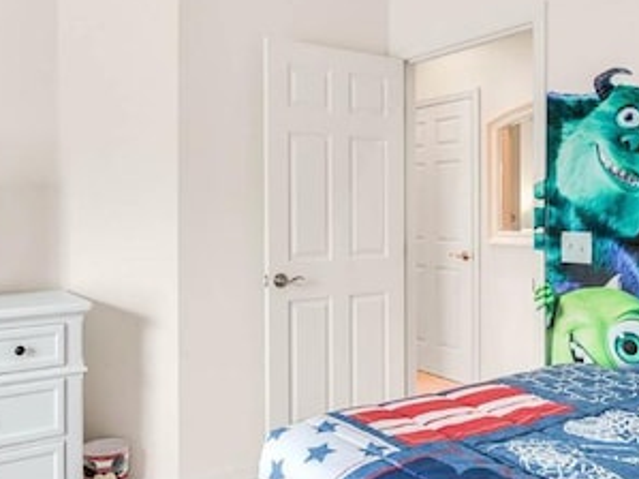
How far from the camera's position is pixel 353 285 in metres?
3.22

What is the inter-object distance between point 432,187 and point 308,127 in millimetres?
1898

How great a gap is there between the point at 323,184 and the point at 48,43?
56.0 inches

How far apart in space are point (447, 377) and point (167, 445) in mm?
2437

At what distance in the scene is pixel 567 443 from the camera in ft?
4.74

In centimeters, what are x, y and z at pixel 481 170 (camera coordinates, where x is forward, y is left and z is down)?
(430, -108, -47)

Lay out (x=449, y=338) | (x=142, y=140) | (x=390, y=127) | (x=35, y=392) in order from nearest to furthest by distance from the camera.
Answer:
(x=35, y=392) < (x=142, y=140) < (x=390, y=127) < (x=449, y=338)

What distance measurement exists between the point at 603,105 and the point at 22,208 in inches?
96.3

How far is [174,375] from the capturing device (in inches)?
109

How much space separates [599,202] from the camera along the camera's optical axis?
99.2 inches

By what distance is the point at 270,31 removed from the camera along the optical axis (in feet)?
9.87

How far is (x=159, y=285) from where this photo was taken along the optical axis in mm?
2778

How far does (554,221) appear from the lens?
268 cm

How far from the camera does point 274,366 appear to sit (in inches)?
118

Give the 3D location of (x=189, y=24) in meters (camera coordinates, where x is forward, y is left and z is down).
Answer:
(2.73, 0.57, -0.94)

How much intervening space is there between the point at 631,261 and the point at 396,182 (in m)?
1.26

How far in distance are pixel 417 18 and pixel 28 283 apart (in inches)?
90.3

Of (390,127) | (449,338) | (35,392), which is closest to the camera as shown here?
(35,392)

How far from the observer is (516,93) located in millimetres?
4133

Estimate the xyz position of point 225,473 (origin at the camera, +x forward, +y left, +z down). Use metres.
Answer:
(2.91, 0.43, 1.06)

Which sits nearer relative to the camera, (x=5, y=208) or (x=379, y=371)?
(x=5, y=208)

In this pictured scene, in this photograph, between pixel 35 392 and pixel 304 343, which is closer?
pixel 35 392

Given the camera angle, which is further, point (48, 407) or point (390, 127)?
point (390, 127)
